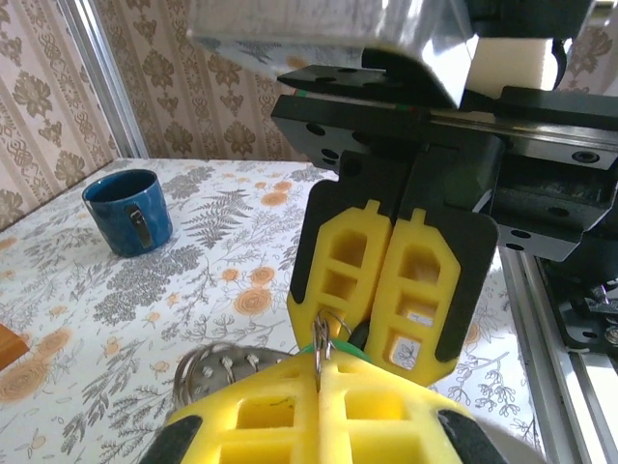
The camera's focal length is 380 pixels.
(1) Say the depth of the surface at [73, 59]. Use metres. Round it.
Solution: approximately 0.69 m
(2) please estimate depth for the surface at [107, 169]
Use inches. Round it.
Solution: approximately 29 in
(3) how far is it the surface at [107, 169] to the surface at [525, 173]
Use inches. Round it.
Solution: approximately 31 in
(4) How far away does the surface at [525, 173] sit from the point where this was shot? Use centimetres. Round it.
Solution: approximately 12 cm
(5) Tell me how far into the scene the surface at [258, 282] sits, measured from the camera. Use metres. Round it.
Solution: approximately 0.42 m
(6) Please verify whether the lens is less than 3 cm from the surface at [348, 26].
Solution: no
